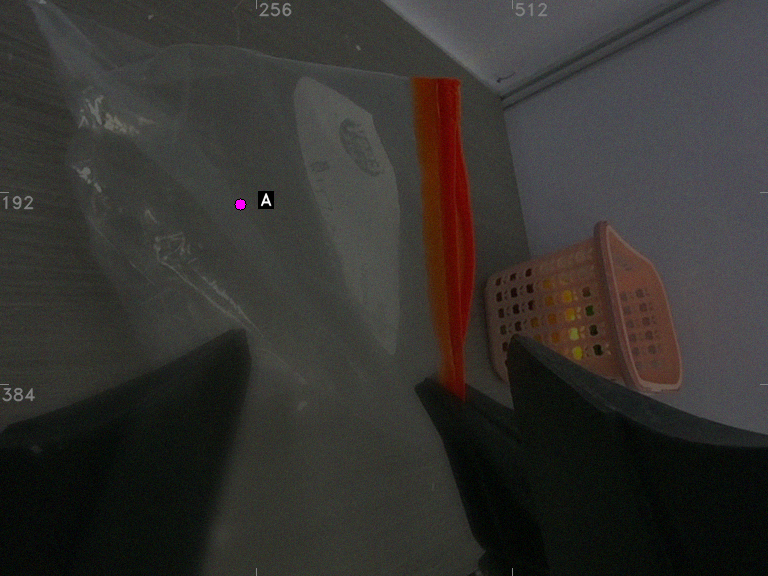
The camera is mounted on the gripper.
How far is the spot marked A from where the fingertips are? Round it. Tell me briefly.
It measures 28 cm.

